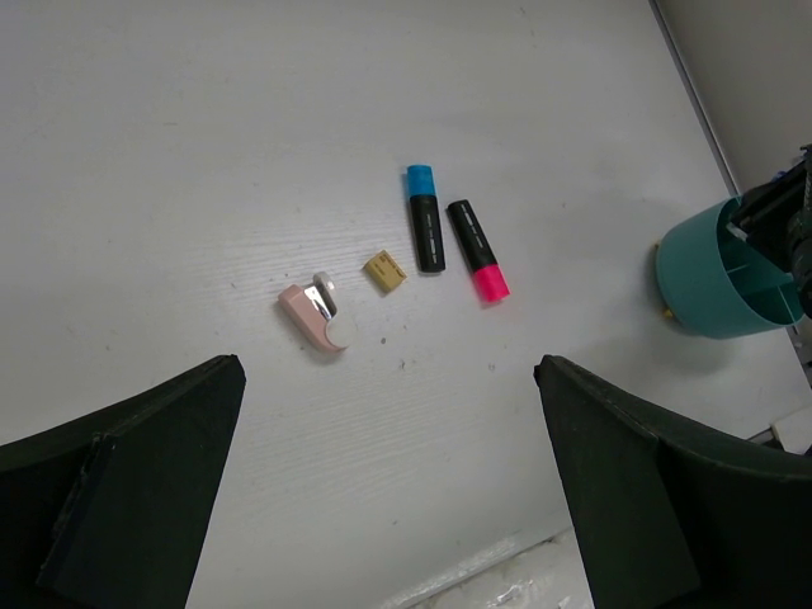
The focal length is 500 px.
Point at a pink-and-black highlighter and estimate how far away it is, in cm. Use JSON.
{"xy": [480, 259], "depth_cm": 47.6}
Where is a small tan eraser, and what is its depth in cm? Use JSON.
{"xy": [382, 267], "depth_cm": 43.6}
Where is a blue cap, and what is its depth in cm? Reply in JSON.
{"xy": [421, 180], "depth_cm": 47.1}
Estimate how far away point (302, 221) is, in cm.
43.0
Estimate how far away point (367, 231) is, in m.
0.452
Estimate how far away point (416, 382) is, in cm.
43.2
